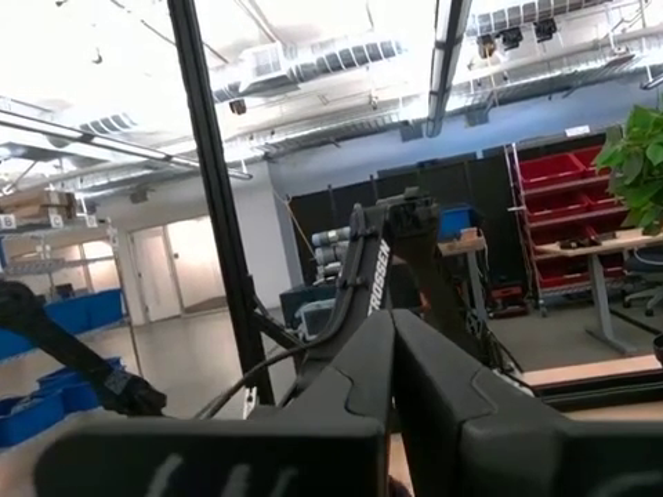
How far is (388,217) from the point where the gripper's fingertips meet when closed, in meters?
0.411

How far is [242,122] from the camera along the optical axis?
473.9 centimetres

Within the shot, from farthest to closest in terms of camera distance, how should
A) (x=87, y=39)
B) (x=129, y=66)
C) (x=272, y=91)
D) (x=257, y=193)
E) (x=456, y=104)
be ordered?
1. (x=257, y=193)
2. (x=456, y=104)
3. (x=272, y=91)
4. (x=129, y=66)
5. (x=87, y=39)

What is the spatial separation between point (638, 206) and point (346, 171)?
4629 millimetres

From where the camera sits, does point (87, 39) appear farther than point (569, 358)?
Yes

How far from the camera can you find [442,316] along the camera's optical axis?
64.8 centimetres

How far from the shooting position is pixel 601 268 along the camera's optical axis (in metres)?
2.992

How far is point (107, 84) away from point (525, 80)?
3.881 meters

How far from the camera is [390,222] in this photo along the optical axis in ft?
1.716

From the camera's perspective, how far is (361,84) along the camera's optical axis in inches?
179.28

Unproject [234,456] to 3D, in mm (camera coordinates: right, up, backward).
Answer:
(-8, -17, -36)

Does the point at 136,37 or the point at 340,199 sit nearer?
the point at 136,37

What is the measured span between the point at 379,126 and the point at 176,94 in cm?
209.7

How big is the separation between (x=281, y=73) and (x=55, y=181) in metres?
2.597

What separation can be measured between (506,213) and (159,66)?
330.0 centimetres

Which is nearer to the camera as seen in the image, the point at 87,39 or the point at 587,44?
the point at 87,39

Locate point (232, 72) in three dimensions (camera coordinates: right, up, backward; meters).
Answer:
(-0.848, 1.518, -3.896)

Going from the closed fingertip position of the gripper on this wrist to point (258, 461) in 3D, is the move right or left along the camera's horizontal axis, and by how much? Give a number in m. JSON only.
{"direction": "left", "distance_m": 0.020}

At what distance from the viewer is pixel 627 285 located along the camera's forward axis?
12.033 feet

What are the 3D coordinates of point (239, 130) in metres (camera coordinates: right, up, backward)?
(-0.968, 1.250, -4.788)

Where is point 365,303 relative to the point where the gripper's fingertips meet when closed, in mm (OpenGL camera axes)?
(18, -31, -308)

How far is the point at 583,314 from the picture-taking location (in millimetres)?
3759

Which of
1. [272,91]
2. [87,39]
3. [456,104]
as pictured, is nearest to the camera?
[87,39]

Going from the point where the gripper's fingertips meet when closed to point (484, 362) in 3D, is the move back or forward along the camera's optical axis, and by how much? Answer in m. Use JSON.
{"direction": "forward", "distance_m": 0.582}

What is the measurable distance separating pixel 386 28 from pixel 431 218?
3691 mm

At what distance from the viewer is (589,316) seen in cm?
364.7

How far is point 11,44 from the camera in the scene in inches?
119.14
